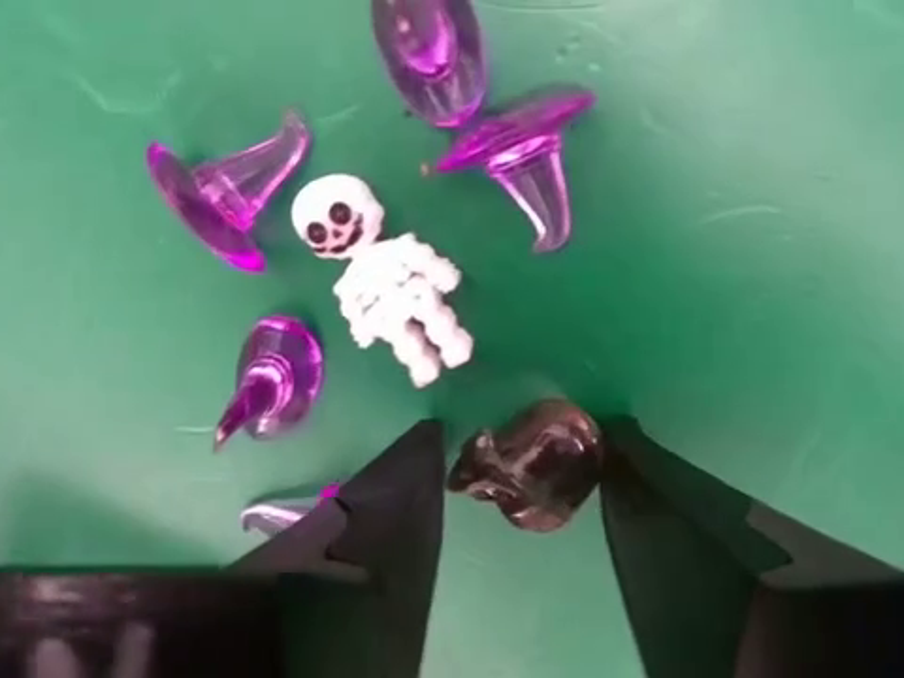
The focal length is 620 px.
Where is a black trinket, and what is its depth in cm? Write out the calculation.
Position in the image: (530, 462)
Edge pixels: (503, 514), (565, 400)
Size in pixels = √((565 − 503)² + (514 − 400)²) = 130 px
True size ≈ 2.1 cm
Distance from the camera = focal length × true size ÷ size in pixels = 620 × 2.1 ÷ 130 = 10.0 cm
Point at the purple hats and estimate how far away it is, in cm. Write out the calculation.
Position in the image: (507, 151)
Edge pixels: (507, 195), (590, 92)
Size in pixels = √((590 − 507)² + (195 − 92)²) = 132 px
True size ≈ 1.9 cm
Distance from the camera = focal length × true size ÷ size in pixels = 620 × 1.9 ÷ 132 = 8.9 cm
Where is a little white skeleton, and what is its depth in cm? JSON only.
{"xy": [387, 283], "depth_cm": 9.5}
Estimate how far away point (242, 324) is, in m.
0.108
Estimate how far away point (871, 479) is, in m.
0.099
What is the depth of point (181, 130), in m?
0.098
